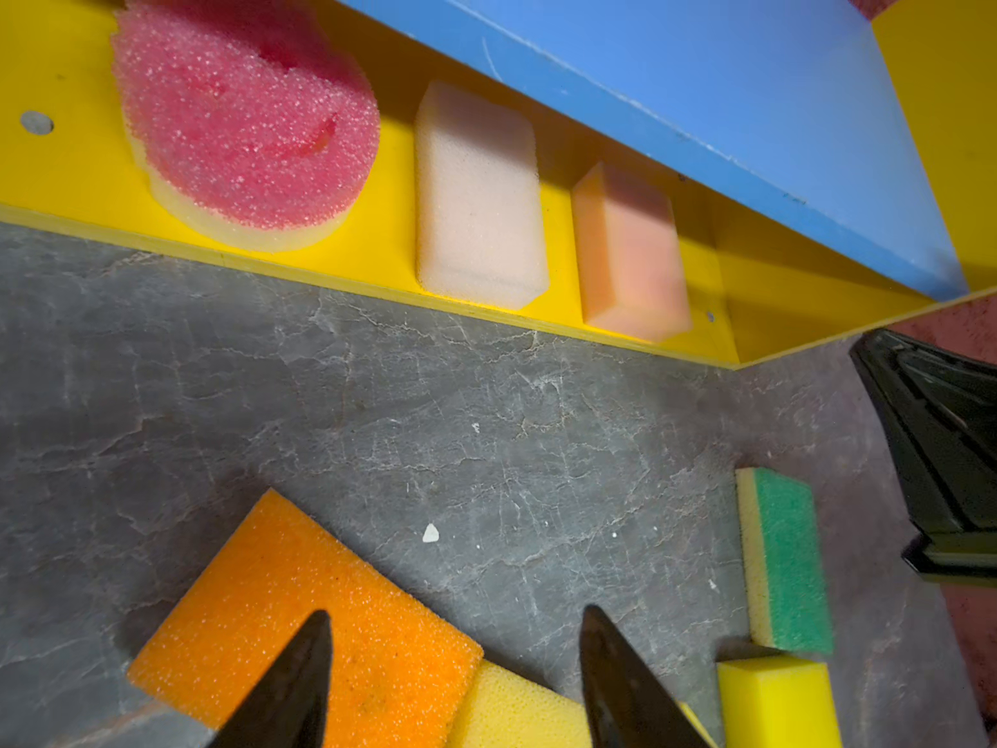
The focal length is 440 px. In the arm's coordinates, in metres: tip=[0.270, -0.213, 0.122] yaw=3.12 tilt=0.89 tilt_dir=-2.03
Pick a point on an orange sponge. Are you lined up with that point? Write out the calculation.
Orange sponge: pixel (257, 602)
Going straight down, the gripper lands at: (337, 590)
Gap right in the image ~ -0.029 m
Gap up in the image ~ -0.003 m
Image right, in the arm's axes = (cos(yaw), sin(yaw)) = (cos(3.12), sin(3.12)) = (-1.000, 0.022)
Image up, in the arm's axes = (-sin(yaw), cos(yaw)) = (-0.022, -1.000)
Move = gap right * image right + gap up * image up = -0.029 * (-1.000, 0.022) + (-0.003) * (-0.022, -1.000) = (0.029, 0.002) m
New position = tip + move = (0.270, -0.213) + (0.029, 0.002) = (0.299, -0.211) m
Length of the move = sqrt(0.029**2 + 0.002**2) = 0.029 m
Lined up (within 0.02 m)? 0.029 >= 0.02, so no
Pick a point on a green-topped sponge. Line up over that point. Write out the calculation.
Green-topped sponge: pixel (790, 555)
Going straight down, the gripper lands at: (337, 590)
Gap right in the image ~ 0.333 m
Gap up in the image ~ 0.005 m
Image right, in the arm's axes = (cos(yaw), sin(yaw)) = (cos(3.12), sin(3.12)) = (-1.000, 0.022)
Image up, in the arm's axes = (-sin(yaw), cos(yaw)) = (-0.022, -1.000)
Move = gap right * image right + gap up * image up = 0.333 * (-1.000, 0.022) + 0.005 * (-0.022, -1.000) = (-0.333, 0.002) m
New position = tip + move = (0.270, -0.213) + (-0.333, 0.002) = (-0.063, -0.211) m
Length of the move = sqrt((-0.333)**2 + 0.002**2) = 0.333 m
Lined up before the move (within 0.02 m)? 0.333 >= 0.02, so no
